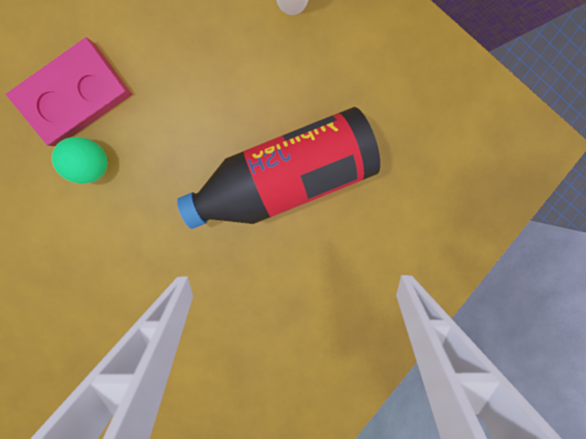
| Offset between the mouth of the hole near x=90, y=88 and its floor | 4 millimetres |
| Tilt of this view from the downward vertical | 11 degrees |
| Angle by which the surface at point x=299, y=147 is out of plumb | 59 degrees |
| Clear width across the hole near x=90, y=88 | 22 millimetres |
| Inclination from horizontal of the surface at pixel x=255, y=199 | 17 degrees |
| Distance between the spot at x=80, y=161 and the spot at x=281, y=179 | 165 millimetres |
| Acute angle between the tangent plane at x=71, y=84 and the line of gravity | 90 degrees |
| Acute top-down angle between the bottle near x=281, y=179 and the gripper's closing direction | 21 degrees |
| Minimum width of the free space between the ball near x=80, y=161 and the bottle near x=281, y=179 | 70 millimetres |
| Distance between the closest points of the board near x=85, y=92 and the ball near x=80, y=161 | 8 millimetres |
